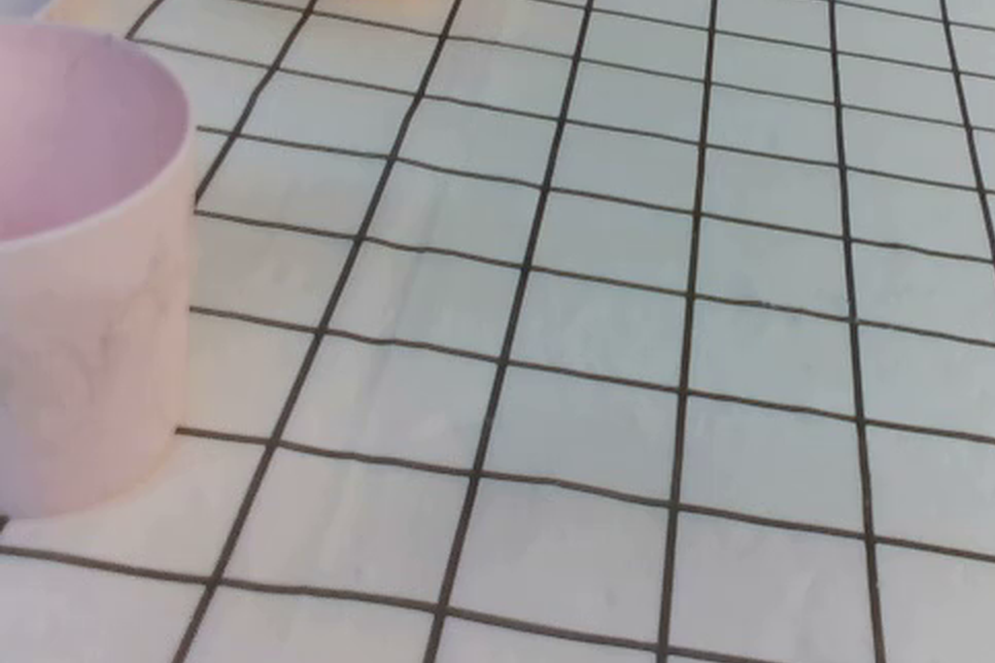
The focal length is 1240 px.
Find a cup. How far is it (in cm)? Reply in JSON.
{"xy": [73, 293], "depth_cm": 23.6}
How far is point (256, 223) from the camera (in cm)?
35.2
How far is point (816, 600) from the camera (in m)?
0.29
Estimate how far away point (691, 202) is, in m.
0.40
